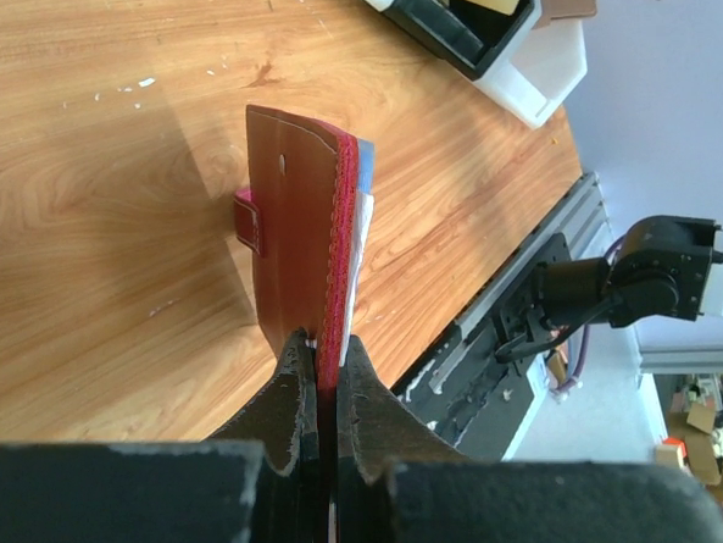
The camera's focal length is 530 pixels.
What margin of depth does pixel (x=428, y=414) have over pixel (x=64, y=400)? Reply in plain English. -> It's 18.0 centimeters deeper.
Distance of pixel (x=248, y=435) from camera < 10 centimeters? -> Yes
What distance separates pixel (x=190, y=15) from the camera? Reply in plain English. -> Somewhere near 25.8 centimeters.
the depth at pixel (x=562, y=359)? Reply in plain English. -> Pixel (x=562, y=359) sits about 55.4 centimeters away.
